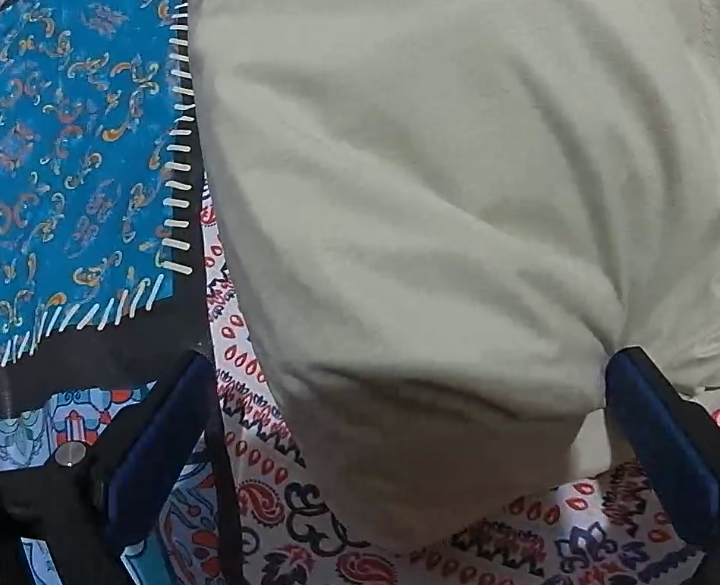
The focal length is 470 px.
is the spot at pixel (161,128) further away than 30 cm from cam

No

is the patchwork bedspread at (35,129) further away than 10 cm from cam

Yes

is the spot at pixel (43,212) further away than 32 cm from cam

No

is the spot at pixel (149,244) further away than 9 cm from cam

Yes

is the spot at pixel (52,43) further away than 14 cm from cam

Yes

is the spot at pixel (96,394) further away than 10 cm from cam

Yes

